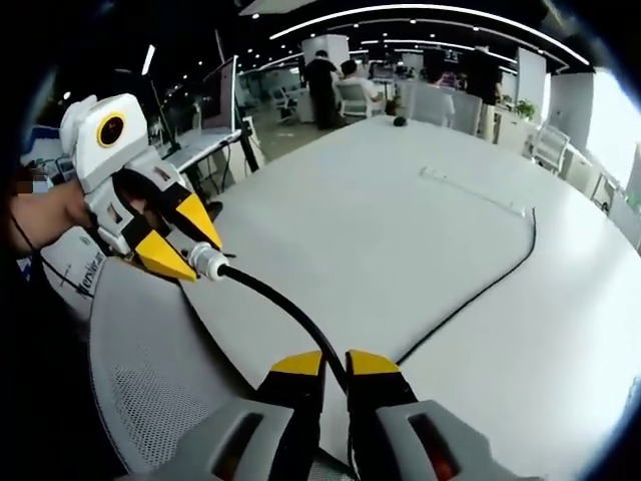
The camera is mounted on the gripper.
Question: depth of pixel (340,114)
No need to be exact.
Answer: 243 centimetres.

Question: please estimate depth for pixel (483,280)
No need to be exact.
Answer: 27 centimetres.

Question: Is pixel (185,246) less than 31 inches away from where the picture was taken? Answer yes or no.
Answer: Yes.

